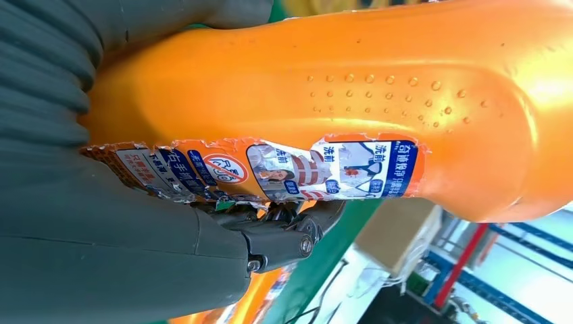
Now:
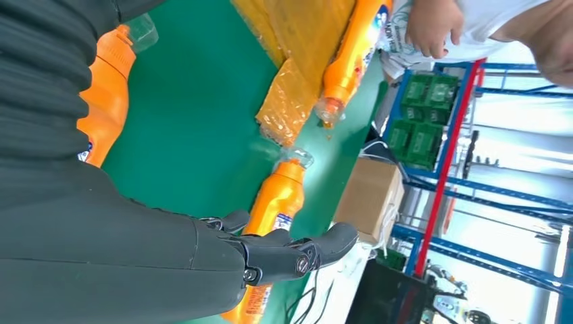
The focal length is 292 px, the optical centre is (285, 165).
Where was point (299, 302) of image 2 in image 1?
[298, 319]
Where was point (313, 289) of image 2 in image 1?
[317, 308]
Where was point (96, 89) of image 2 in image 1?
hidden
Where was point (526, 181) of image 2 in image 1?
out of view
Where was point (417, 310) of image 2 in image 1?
out of view
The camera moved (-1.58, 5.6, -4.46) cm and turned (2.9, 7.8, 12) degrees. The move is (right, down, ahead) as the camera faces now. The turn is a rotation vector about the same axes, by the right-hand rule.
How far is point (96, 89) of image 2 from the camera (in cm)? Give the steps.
In image 1: hidden, so can't triangulate
Estimated depth ≈ 20.1 cm
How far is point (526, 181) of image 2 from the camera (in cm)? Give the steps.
In image 1: out of view, so can't triangulate
Estimated depth ≈ 487.8 cm
